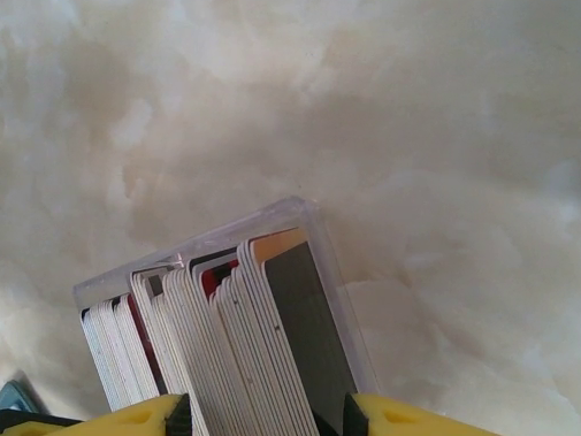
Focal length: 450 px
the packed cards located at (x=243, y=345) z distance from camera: 10 centimeters.
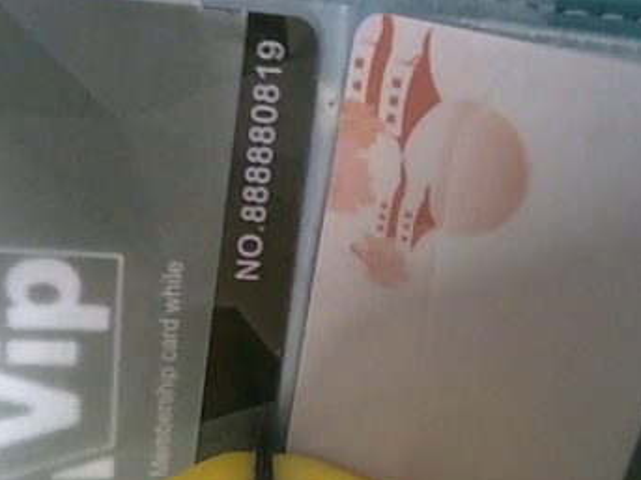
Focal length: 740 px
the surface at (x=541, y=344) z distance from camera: 7 centimeters.
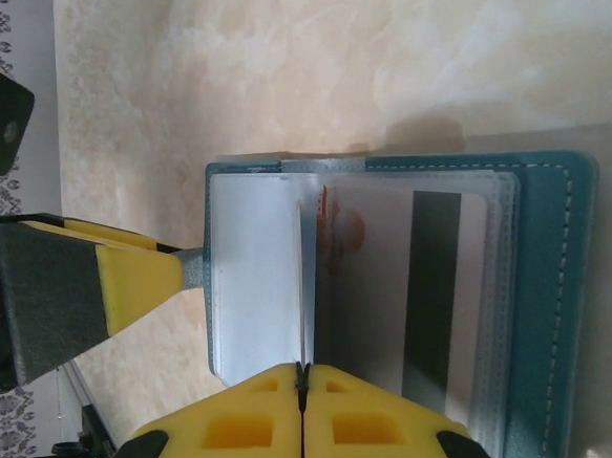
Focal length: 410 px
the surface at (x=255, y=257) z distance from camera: 16 centimeters.
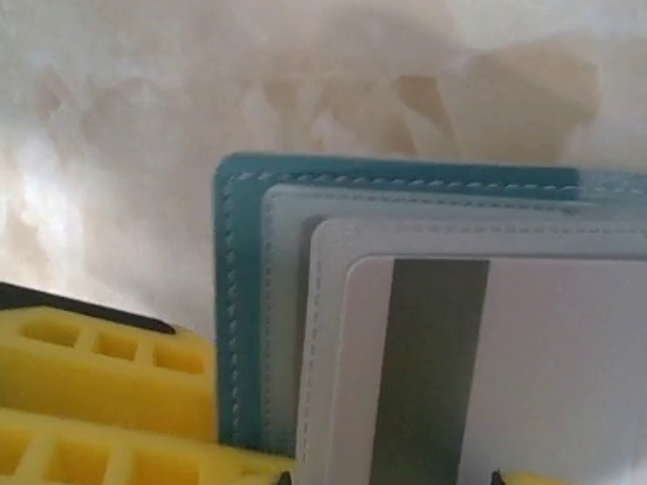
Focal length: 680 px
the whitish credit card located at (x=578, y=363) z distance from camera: 9 centimeters.
